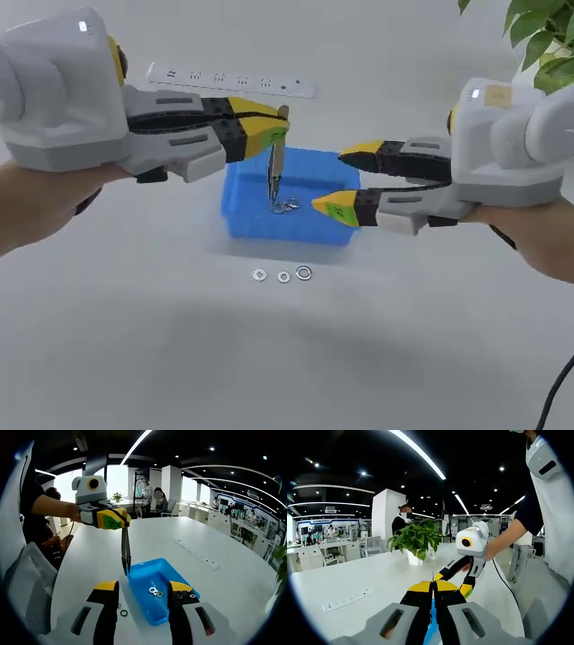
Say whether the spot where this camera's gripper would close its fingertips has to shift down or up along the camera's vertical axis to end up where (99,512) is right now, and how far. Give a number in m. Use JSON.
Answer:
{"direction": "up", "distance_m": 0.102}

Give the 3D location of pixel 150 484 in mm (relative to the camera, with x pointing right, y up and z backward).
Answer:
(329, 2702, -4039)

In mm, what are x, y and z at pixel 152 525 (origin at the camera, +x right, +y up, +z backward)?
(64, 105, -707)

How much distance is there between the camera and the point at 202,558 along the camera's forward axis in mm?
356

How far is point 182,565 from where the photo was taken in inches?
12.62

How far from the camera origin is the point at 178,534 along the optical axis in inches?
22.57

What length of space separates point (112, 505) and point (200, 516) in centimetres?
353.6

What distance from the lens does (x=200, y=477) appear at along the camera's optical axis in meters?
3.86

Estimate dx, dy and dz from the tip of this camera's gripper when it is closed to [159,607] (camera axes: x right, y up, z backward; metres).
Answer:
(0.031, -0.100, -0.057)

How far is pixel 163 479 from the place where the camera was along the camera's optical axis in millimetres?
3776

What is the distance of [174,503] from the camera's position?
7.030 ft

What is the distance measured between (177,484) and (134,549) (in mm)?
4514

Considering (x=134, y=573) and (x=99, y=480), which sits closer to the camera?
(x=99, y=480)

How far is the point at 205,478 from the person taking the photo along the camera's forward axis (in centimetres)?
366.9

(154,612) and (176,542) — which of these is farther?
(176,542)

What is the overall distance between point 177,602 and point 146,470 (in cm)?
205.0

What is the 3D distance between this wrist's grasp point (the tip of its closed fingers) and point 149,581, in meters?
0.14

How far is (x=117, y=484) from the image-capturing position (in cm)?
360.5

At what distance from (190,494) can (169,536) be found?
18.266 ft

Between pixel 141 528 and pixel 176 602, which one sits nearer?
pixel 176 602

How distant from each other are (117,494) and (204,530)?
3.02 metres

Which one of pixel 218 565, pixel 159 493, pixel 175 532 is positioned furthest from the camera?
pixel 159 493

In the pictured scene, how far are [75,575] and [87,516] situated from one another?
0.24 meters

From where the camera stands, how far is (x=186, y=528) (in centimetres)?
68.3

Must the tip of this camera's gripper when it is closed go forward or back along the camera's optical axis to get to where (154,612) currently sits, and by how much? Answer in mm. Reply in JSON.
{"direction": "forward", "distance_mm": 43}

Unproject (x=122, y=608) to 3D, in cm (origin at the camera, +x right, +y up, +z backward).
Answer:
(-5.2, -16.3, -17.8)

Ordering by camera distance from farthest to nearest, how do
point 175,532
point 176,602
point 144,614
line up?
point 175,532 > point 144,614 > point 176,602
